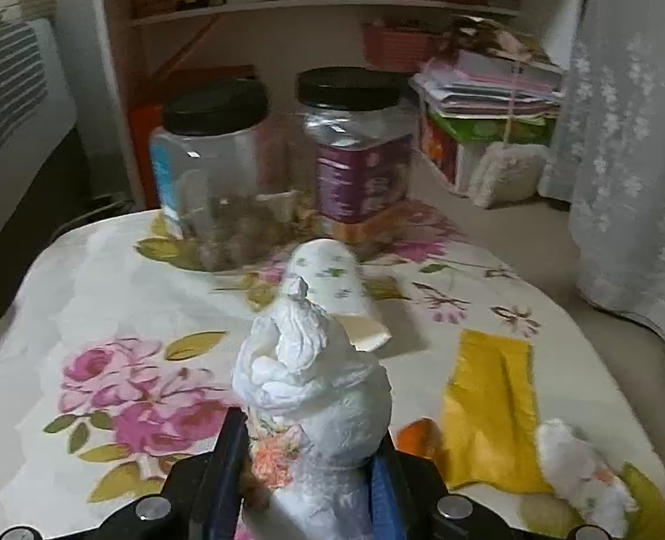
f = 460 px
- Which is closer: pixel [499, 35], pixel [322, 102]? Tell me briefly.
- Going with pixel [322, 102].
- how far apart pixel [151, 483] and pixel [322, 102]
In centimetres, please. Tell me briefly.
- approx 31.5 centimetres
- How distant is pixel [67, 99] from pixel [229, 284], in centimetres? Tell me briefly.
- Approximately 84.5 centimetres.
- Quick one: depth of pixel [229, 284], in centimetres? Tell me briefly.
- 40.0 centimetres.
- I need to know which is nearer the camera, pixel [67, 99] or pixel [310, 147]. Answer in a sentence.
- Pixel [310, 147] is the nearer one.
